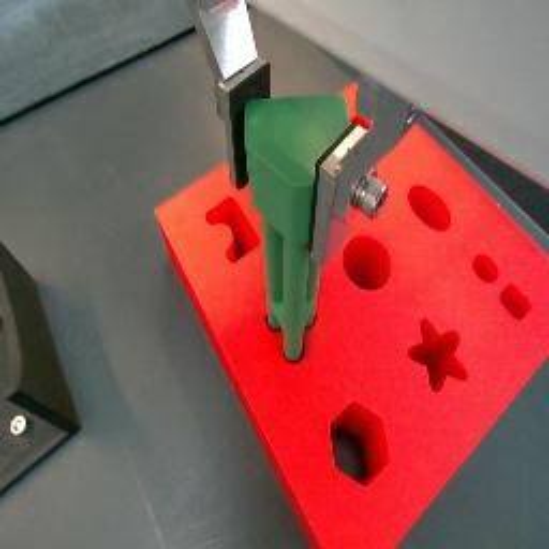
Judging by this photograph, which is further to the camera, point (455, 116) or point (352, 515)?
point (352, 515)

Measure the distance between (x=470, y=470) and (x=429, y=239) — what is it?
0.13 m

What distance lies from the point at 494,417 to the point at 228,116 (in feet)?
0.65

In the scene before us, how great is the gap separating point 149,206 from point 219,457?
186 mm

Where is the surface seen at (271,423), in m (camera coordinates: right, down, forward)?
(0.002, 0.065, 0.193)

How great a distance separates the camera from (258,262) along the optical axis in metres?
0.24

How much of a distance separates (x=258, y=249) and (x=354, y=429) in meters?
0.12

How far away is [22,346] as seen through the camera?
0.20 m

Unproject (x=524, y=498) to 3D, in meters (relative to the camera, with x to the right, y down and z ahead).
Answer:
(0.174, 0.115, 0.226)

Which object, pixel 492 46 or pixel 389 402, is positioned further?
pixel 389 402

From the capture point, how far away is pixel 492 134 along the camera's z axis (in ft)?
0.20

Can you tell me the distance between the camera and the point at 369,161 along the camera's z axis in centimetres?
10.5

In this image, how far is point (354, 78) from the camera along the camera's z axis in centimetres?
40.3

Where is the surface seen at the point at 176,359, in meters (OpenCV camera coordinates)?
(-0.071, 0.050, 0.260)

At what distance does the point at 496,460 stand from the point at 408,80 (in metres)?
0.25

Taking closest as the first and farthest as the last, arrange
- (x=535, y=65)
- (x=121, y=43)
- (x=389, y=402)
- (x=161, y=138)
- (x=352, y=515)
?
(x=535, y=65)
(x=352, y=515)
(x=389, y=402)
(x=161, y=138)
(x=121, y=43)

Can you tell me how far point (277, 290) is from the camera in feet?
0.64

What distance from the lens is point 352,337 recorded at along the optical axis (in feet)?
0.71

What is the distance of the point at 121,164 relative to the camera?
33.9 cm

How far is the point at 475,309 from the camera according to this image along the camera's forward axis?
22.6 centimetres

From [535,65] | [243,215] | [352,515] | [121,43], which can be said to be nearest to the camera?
[535,65]

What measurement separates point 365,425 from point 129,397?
16.9 cm
